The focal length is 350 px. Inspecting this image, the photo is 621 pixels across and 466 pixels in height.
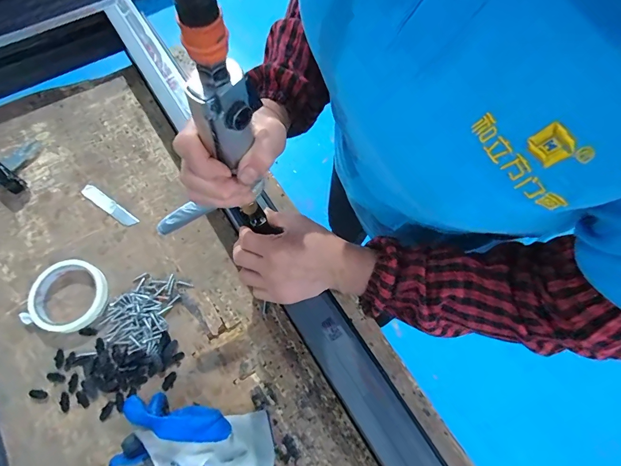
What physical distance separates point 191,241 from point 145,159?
0.165m

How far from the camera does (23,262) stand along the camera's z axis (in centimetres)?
46.4

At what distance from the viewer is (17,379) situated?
1.340 feet

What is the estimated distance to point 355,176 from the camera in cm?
44.3

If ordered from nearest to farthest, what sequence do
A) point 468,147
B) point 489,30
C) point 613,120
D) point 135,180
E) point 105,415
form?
point 613,120, point 489,30, point 468,147, point 105,415, point 135,180

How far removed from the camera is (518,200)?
219 mm

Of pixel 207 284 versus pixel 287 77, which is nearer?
pixel 287 77

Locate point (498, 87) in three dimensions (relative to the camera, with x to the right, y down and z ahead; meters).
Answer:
(0.103, -0.081, 0.200)

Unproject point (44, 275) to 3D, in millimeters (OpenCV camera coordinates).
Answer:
(-359, 57, 443)

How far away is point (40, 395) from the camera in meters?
0.402

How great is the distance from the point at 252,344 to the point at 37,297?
0.292 metres

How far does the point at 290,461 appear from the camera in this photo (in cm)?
40.7

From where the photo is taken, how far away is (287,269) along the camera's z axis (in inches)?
14.68

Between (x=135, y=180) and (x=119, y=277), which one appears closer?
(x=119, y=277)

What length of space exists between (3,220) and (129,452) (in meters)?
0.382

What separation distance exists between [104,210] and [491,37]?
517mm

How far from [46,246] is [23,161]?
0.161 meters

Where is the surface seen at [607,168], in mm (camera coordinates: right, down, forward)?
(137, -30, 172)

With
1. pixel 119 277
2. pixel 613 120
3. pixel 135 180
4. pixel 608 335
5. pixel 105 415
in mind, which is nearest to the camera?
pixel 613 120

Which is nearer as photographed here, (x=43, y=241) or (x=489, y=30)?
(x=489, y=30)

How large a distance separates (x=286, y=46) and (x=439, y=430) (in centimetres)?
46.8

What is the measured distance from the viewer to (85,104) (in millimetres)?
582

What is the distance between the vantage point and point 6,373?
411mm
